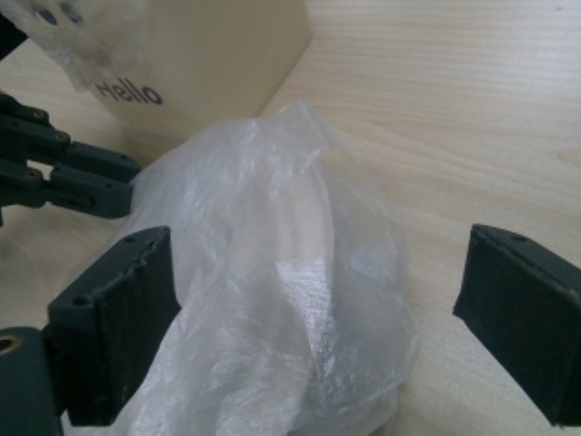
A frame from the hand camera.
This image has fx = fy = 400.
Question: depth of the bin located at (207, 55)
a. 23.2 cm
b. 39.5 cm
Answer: a

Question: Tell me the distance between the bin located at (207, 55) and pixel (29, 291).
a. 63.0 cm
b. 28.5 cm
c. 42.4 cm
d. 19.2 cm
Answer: d

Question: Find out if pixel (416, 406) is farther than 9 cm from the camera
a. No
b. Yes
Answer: b

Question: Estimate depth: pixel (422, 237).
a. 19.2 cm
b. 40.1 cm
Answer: a

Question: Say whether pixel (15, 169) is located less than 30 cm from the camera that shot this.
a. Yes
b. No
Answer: a

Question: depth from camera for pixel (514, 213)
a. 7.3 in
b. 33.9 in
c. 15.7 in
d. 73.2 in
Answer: a

